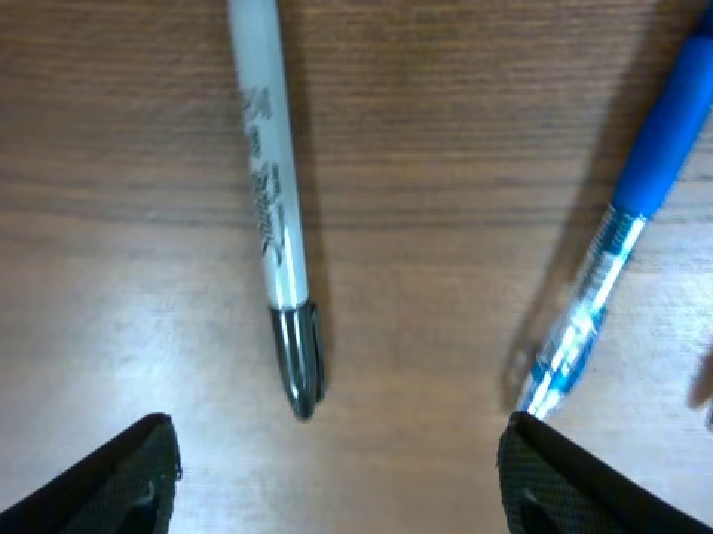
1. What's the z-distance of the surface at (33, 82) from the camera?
0.125 meters
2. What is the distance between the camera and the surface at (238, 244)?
0.145 meters
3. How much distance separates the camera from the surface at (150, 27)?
0.117 meters
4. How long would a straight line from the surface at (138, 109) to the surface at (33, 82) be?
0.028 meters
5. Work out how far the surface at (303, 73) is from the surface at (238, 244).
0.053 meters
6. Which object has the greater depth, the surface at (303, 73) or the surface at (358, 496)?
the surface at (358, 496)
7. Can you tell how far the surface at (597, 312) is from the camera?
0.139 meters
